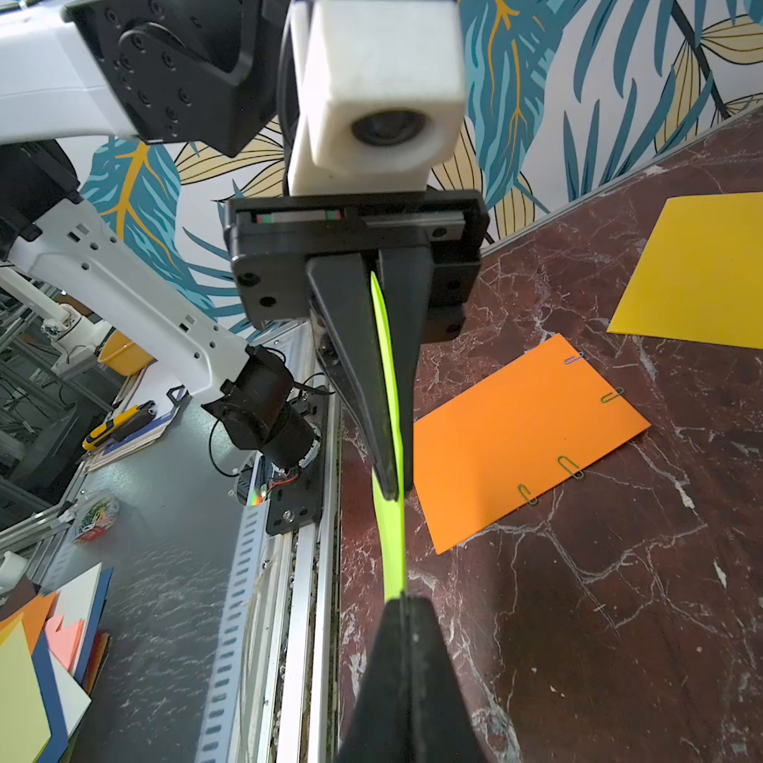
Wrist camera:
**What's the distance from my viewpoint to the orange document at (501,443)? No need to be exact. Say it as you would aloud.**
forty-two centimetres

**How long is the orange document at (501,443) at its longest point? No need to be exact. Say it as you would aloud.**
twenty-one centimetres

